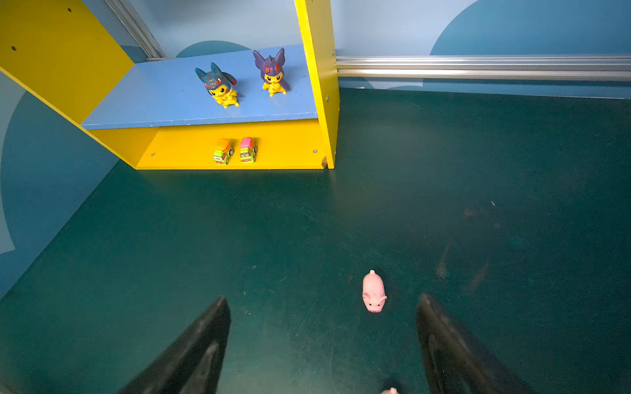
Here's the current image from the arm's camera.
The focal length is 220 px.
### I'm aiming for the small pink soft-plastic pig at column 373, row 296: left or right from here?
It's right for the small pink soft-plastic pig at column 373, row 296.

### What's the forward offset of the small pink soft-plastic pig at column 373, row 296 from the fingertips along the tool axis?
15.4 centimetres in the pointing direction.

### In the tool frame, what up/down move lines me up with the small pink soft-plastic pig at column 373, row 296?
In the gripper's frame, the vertical correction needed to align with the small pink soft-plastic pig at column 373, row 296 is 18.5 centimetres down.

